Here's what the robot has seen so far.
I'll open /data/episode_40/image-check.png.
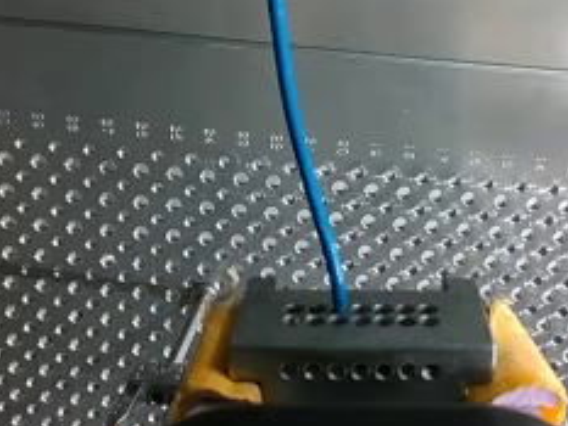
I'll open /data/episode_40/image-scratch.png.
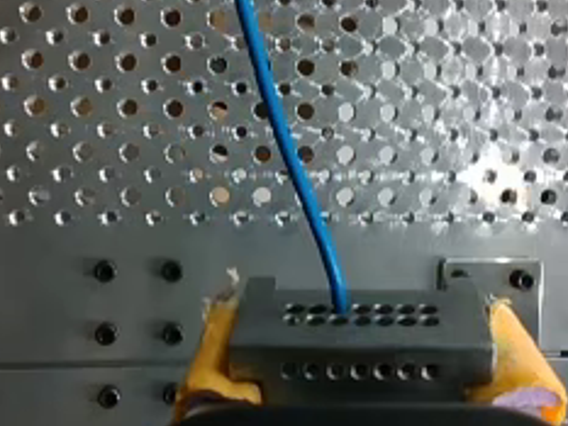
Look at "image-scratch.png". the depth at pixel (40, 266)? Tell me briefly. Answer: Depth: 0.349 m.
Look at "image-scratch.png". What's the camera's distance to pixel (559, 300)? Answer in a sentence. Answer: Pixel (559, 300) sits about 0.358 m away.
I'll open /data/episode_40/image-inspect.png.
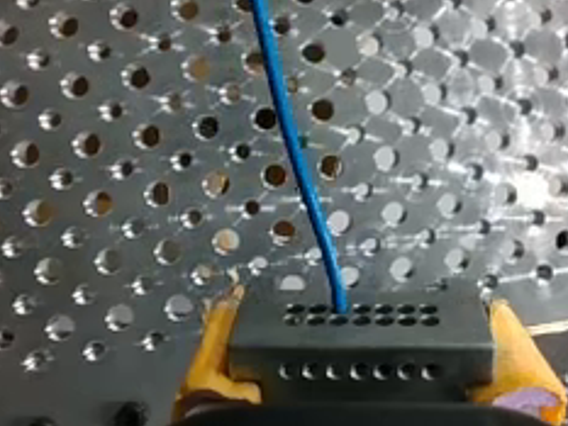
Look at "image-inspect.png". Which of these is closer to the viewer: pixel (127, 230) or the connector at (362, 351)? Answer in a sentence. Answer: The connector at (362, 351) is nearer the lens.
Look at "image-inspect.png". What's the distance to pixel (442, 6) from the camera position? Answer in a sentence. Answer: It's about 0.251 m away.
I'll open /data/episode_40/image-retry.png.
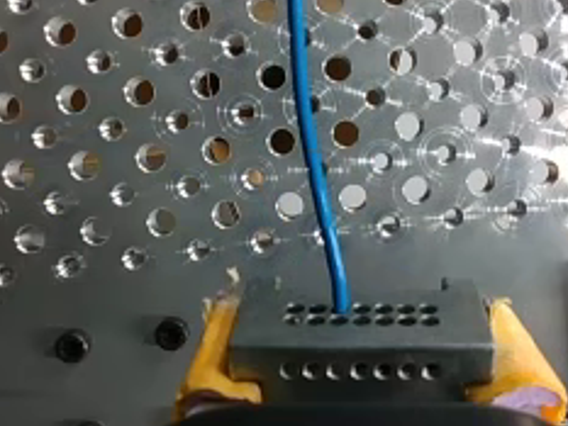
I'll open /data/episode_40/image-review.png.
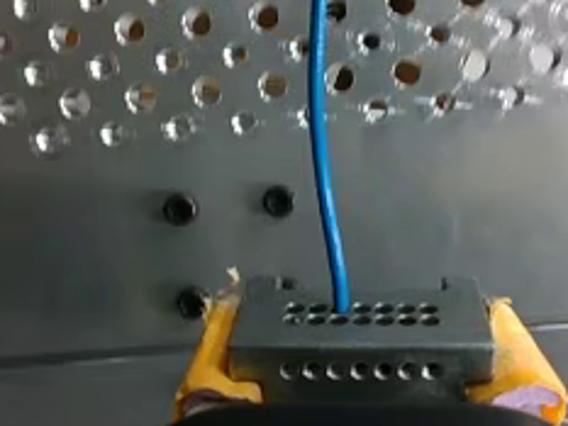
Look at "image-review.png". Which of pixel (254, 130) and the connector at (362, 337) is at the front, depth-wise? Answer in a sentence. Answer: The connector at (362, 337) is nearer the lens.
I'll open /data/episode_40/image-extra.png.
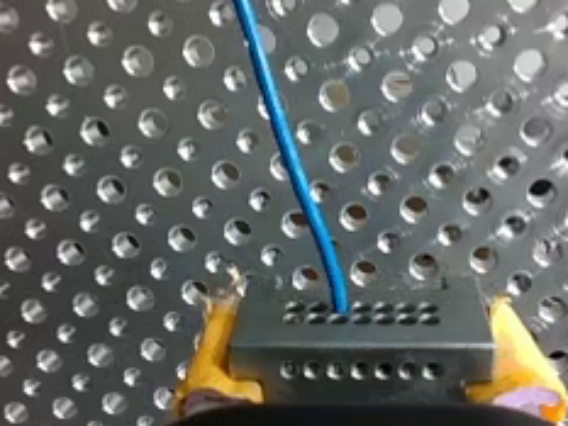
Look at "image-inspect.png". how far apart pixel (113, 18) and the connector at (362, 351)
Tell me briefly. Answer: About 0.181 m.
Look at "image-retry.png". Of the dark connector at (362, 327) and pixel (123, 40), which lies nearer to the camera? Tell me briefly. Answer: Looks like the dark connector at (362, 327).
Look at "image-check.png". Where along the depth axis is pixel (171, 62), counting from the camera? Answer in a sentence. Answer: I'd say 0.432 m.
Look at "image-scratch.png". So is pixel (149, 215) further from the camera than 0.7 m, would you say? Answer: No.
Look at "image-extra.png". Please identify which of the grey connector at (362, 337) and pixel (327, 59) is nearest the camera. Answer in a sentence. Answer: The grey connector at (362, 337) is in front.
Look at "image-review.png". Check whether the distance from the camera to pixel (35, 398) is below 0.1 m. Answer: No.
